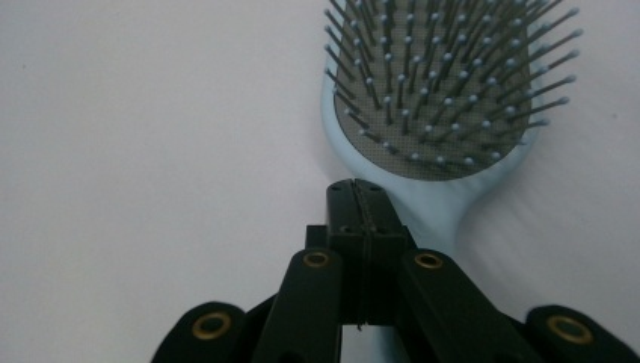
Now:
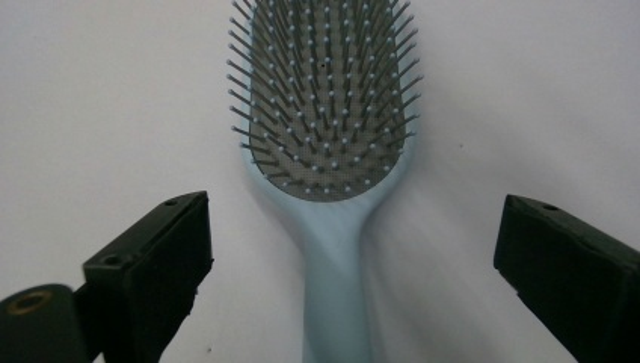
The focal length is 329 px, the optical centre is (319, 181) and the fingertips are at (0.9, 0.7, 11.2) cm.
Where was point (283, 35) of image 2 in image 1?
out of view
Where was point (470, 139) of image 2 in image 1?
[625, 110]
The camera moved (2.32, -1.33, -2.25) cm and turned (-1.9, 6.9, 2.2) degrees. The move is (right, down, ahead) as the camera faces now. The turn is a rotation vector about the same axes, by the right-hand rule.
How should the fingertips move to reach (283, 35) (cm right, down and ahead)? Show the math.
In image 1: out of view, so can't triangulate
Estimated depth ≈ 12.4 cm
Right of the camera = (x - centre x) * depth / focal length = (283 - 319) * 12.4 / 329 = -1.4 cm
Down from the camera = (y - centre y) * depth / focal length = (35 - 181) * 12.4 / 329 = -5.5 cm
Offset = (right, down, depth) - fingertips = (-1.4, -5.5, 12.4) - (0.9, 0.7, 11.2) = (-2.3, -6.2, 1.2) cm
Would the fingertips close on that exact spot? no
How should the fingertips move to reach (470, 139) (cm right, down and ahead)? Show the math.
In image 1: (625, 110)
Lens distortion: small
Without the rotation = (625, 110) rotated by (1.9, -6.9, -2.2) degrees = (557, 96)
Parallax in x = 557 - 470 = 87 px
Pixels from centre = 557 - 319 = 238 px
Depth = (focal length * move right - pixels from centre * move ahead) / parallax = (329 * 2.32 - 238 * (-2.25)) / 87 = (763.28 - (-535.5)) / 87 = 1298.78 / 87 = 14.9 cm
Right of the camera = (x - centre x) * depth / focal length = (470 - 319) * 14.9 / 329 = 6.8 cm
Down from the camera = (y - centre y) * depth / focal length = (139 - 181) * 14.9 / 329 = -1.9 cm
Offset = (right, down, depth) - fingertips = (6.8, -1.9, 14.9) - (0.9, 0.7, 11.2) = (5.9, -2.6, 3.7) cm
Would the fingertips close on that exact spot? no
